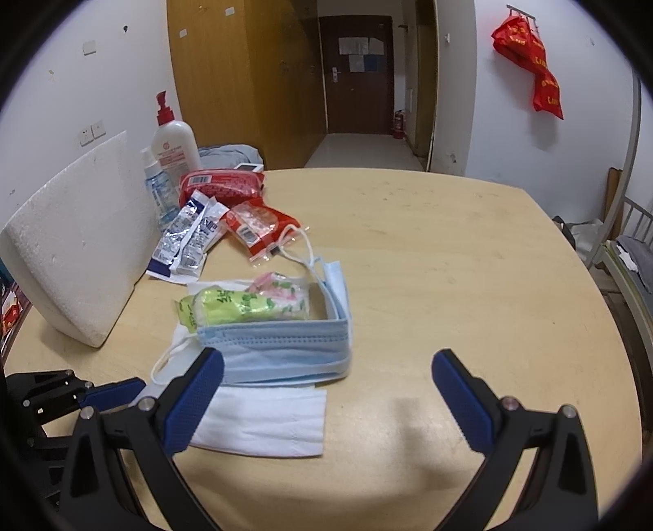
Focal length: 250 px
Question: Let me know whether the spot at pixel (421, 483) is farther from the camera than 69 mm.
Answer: Yes

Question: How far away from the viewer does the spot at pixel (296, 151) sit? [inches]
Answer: I'd estimate 83.9 in.

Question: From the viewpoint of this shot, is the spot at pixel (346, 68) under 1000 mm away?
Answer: No

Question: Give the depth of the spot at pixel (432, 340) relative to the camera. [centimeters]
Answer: Close to 16.6 cm.

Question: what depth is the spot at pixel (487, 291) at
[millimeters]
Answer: Looks like 193 mm.

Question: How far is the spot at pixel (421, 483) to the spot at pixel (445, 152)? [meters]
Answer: Roughly 1.986 m in a straight line.

